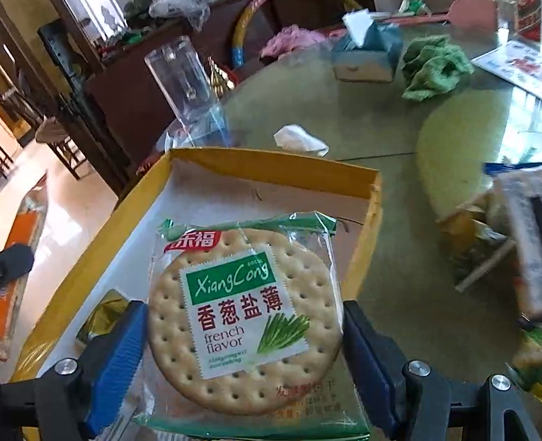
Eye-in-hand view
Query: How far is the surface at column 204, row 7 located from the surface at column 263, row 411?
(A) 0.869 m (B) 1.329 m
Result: (B)
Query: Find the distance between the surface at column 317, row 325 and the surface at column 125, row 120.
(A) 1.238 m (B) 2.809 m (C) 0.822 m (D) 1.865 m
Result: (A)
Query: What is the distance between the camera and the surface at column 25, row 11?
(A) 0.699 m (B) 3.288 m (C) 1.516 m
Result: (A)
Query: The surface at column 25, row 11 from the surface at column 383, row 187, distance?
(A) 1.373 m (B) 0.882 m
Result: (A)
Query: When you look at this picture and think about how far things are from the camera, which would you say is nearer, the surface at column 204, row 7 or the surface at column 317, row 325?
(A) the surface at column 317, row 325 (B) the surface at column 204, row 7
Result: (A)
